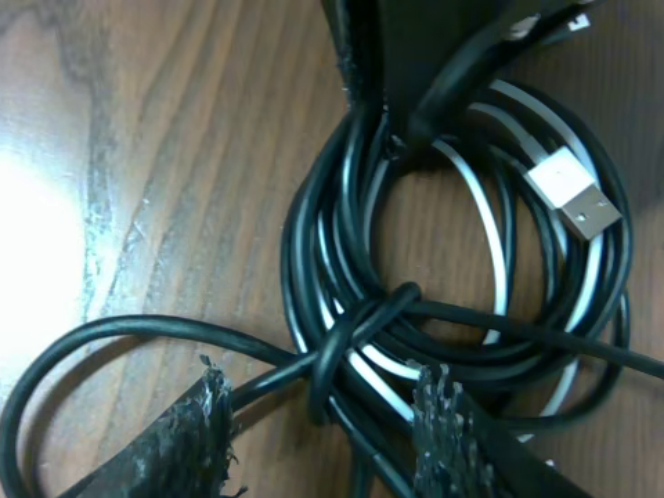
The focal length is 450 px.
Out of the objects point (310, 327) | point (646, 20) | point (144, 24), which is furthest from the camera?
point (646, 20)

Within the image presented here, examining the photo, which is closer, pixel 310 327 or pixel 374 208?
pixel 310 327

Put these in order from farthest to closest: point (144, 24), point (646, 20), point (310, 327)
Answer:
1. point (646, 20)
2. point (144, 24)
3. point (310, 327)

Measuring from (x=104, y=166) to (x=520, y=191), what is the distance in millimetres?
133

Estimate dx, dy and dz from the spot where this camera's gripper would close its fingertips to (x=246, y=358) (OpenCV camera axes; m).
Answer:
(-0.021, -0.002, 0.036)

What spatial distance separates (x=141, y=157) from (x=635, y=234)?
6.80 inches

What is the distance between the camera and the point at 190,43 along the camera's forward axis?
14.2 cm

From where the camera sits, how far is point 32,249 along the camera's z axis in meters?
0.123

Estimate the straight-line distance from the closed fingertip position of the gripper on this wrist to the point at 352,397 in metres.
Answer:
0.027

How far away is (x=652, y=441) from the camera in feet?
0.508

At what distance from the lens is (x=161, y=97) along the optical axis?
137mm

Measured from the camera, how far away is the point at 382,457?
0.115m

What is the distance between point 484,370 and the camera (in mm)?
130

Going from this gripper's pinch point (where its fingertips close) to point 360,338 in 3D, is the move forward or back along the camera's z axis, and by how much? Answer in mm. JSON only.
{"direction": "forward", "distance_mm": 21}

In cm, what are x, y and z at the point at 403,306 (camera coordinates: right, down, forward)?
(1.9, 1.6, 12.3)

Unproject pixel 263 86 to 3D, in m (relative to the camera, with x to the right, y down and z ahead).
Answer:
(-0.022, -0.053, 0.145)

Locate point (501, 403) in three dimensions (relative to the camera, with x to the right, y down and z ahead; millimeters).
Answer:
(53, 48, 142)

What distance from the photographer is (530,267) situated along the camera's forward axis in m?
0.155

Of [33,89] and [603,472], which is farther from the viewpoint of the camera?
[603,472]

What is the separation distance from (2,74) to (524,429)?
0.189 m

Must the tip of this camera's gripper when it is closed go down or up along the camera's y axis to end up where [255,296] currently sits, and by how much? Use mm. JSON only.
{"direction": "up", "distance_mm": 20}

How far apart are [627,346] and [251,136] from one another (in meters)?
0.145

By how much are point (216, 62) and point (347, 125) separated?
5.1 centimetres

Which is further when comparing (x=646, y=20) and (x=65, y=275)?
(x=646, y=20)

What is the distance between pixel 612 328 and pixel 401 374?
86 mm

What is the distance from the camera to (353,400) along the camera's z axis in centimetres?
12.0

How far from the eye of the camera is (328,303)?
122 millimetres
